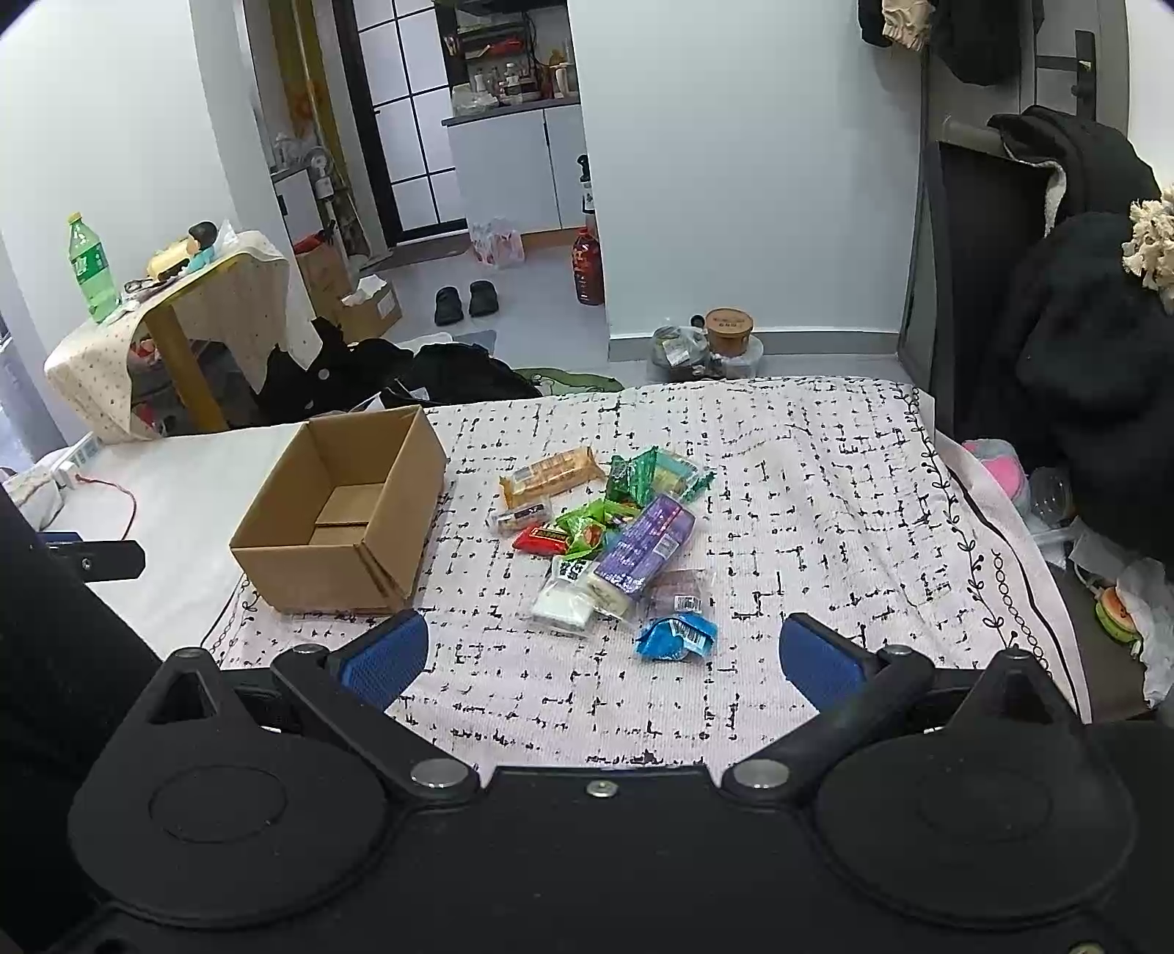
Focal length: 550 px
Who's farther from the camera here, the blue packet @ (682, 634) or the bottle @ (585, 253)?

It's the bottle.

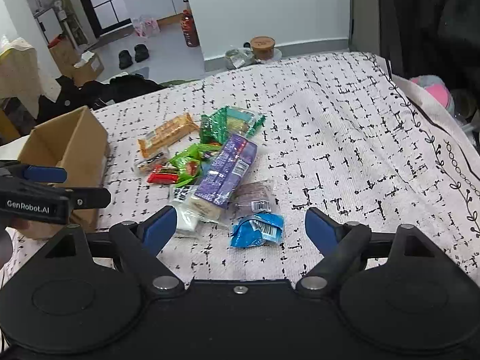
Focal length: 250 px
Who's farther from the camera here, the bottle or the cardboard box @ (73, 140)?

It's the bottle.

